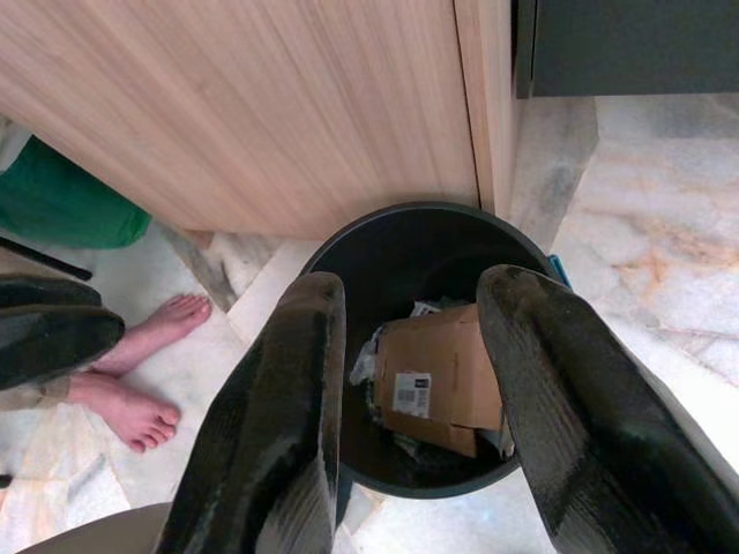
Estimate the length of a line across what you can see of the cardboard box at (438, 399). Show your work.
Actual span ≈ 15.4 cm
Opposite edges: (420, 317), (449, 448)
Span in pixels = √((449 − 420)² + (448 − 317)²) = 134 px
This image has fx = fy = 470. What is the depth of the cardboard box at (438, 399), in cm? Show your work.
Distance from the camera = focal length × actual span ÷ span in pixels = 470 × 15.4 ÷ 134 = 54.0 cm
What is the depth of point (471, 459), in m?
0.472
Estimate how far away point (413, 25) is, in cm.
31.8
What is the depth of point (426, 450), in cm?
53.7
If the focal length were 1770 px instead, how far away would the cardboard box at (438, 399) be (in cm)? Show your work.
Distance from the camera = focal length × actual span ÷ span in pixels = 1770 × 15.4 ÷ 134 = 203.4 cm
